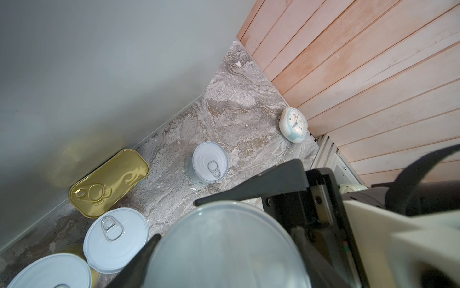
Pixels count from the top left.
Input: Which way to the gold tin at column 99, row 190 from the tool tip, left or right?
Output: left
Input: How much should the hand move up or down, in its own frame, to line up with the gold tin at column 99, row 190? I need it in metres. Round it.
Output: down 0.07 metres
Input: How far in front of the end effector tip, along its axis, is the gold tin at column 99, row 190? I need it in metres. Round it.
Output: 0.12 metres
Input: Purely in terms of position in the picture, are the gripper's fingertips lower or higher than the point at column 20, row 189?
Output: lower
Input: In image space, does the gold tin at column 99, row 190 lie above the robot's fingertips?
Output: yes
